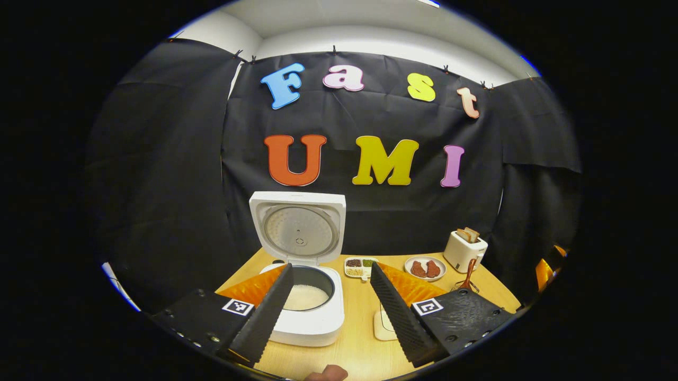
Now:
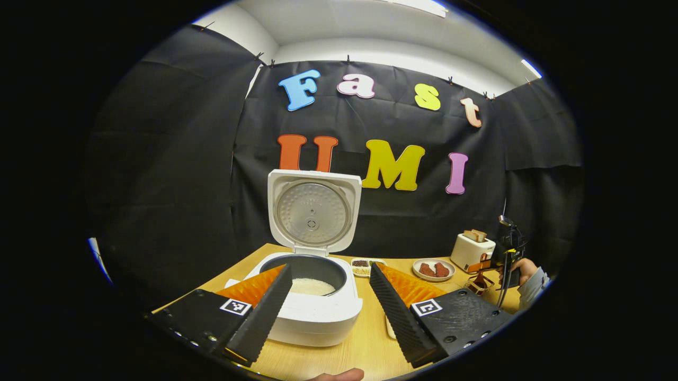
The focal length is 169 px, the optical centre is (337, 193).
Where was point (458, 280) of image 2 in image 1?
[448, 280]
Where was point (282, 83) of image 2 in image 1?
[264, 80]
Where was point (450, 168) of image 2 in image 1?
[445, 161]
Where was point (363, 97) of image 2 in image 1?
[351, 90]
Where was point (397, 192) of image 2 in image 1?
[390, 187]
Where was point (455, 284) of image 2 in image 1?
[445, 284]
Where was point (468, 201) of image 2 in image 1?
[463, 193]
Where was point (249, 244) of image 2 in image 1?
[249, 246]
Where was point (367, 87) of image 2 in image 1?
[356, 78]
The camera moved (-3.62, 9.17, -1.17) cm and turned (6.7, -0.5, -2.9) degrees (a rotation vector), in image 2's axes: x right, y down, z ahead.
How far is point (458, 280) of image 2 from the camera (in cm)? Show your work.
In image 1: (448, 280)
Lens distortion: too large to triangulate
Depth ≈ 43.3 cm
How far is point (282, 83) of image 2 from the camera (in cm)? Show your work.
In image 1: (264, 80)
Lens distortion: too large to triangulate
Depth ≈ 76.9 cm
